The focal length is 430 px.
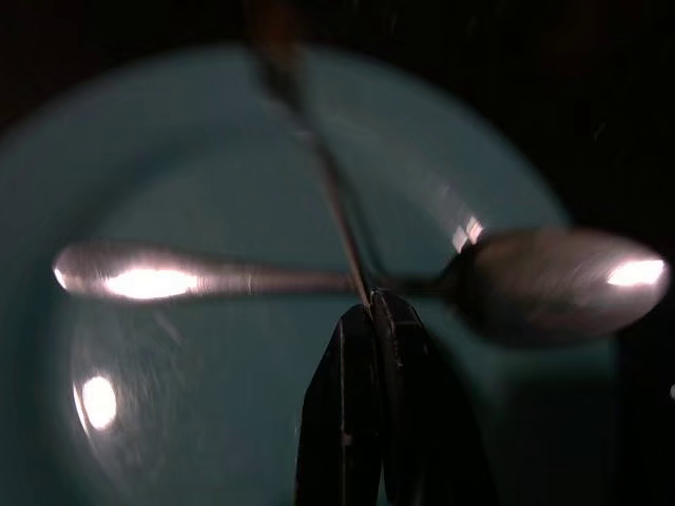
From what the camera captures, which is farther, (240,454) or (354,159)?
(354,159)

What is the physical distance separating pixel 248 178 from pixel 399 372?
10.3 cm

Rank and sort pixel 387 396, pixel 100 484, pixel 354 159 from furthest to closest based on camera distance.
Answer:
pixel 354 159
pixel 100 484
pixel 387 396

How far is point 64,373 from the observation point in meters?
0.122

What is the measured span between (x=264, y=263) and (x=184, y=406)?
1.94 inches

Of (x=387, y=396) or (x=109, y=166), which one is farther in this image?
(x=109, y=166)

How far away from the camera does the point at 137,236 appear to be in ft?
0.461

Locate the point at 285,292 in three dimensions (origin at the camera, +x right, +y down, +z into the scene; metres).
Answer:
(-0.017, 0.015, 0.139)

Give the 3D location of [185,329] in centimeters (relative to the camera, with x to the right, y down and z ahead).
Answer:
(-4.7, 2.5, 13.0)

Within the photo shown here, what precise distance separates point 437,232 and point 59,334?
12.7 centimetres

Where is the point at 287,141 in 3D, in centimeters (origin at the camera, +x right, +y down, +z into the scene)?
(-1.9, -4.0, 16.2)

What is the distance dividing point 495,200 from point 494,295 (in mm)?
45

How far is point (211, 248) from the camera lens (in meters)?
0.142

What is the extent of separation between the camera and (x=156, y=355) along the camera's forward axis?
5.00 inches

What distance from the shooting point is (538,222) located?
0.156 m

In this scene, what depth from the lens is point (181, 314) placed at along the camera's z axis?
0.132 meters

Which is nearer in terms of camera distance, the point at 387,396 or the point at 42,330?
the point at 387,396

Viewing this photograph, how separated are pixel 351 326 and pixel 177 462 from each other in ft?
0.227

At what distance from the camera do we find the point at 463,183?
0.520ft

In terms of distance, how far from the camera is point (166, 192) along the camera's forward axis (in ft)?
0.491

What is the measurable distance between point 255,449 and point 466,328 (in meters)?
0.072

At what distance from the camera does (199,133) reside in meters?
0.156

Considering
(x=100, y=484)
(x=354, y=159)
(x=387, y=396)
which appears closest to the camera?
(x=387, y=396)
